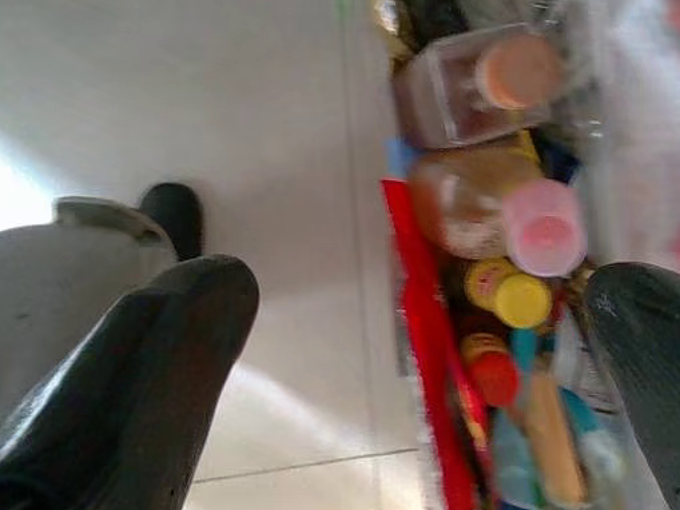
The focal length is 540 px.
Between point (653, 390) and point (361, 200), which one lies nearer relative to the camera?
point (653, 390)

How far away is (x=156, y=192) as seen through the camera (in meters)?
0.60

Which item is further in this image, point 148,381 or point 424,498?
point 424,498

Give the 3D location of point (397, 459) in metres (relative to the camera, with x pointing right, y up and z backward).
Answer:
(0.077, -0.270, -0.726)

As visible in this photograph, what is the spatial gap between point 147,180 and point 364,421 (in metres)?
0.39

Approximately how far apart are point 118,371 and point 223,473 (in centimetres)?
68.7

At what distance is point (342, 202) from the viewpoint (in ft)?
2.07

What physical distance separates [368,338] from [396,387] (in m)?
0.08

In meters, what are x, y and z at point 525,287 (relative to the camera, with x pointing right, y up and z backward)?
(0.117, -0.020, -0.335)

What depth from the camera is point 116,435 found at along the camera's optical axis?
0.199 ft

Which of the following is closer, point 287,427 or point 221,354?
point 221,354

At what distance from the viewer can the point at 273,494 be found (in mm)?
706

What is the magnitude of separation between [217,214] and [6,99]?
242 millimetres

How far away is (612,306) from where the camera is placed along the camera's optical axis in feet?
0.29

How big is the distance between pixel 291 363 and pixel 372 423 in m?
0.13

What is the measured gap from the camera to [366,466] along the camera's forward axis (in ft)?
2.37

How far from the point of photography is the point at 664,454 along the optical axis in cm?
7.6

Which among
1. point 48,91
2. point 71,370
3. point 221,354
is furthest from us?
point 48,91

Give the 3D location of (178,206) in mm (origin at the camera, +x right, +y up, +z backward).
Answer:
(-174, 54, -594)

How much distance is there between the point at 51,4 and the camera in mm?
558

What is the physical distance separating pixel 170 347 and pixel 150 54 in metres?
0.58

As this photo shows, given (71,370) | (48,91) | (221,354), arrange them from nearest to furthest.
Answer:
(71,370) → (221,354) → (48,91)

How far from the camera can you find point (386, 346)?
0.68 m
